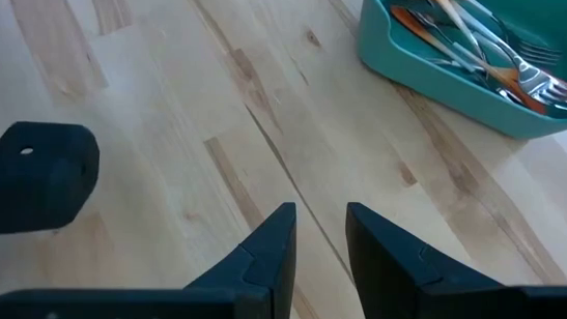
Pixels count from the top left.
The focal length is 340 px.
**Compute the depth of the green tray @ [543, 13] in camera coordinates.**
The camera sees the green tray at a depth of 30.2 cm.

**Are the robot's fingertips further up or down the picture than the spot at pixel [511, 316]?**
In the picture, the robot's fingertips appear further up.

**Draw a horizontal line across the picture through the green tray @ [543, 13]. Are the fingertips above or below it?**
In the picture, the fingertips are below the green tray @ [543, 13].

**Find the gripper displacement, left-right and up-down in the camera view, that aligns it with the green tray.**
The planar move that aligns the end effector with the green tray is 21.2 cm right and 7.7 cm up.

